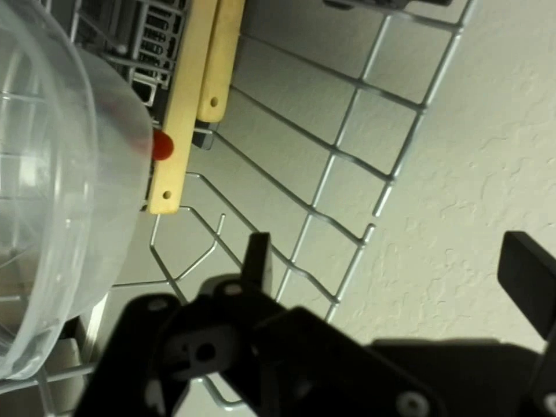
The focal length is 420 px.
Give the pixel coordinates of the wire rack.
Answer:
(332, 150)

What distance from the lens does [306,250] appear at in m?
0.448

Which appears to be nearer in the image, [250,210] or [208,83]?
[208,83]

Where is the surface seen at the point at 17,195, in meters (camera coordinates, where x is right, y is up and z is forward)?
(-0.139, 0.007, 0.239)

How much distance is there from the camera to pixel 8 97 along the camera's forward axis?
0.208 m

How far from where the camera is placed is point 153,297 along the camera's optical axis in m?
0.109

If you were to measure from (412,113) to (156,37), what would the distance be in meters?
0.214

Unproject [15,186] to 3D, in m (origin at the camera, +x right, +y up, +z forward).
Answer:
(-0.138, 0.011, 0.235)

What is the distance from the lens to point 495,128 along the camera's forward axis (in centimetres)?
31.4

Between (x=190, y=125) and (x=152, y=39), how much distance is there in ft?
0.210

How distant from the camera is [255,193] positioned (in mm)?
504

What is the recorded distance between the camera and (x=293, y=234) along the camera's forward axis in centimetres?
46.1

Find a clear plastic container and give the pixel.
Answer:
(61, 191)

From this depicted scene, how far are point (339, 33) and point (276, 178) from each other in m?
0.165

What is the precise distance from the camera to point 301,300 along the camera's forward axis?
45.3 cm

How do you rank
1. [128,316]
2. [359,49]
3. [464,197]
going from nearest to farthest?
[128,316] < [464,197] < [359,49]

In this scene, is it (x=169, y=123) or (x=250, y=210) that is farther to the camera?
(x=250, y=210)

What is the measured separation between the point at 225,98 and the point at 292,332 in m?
0.272

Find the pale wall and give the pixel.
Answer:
(487, 173)

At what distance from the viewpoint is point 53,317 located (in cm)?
18.5
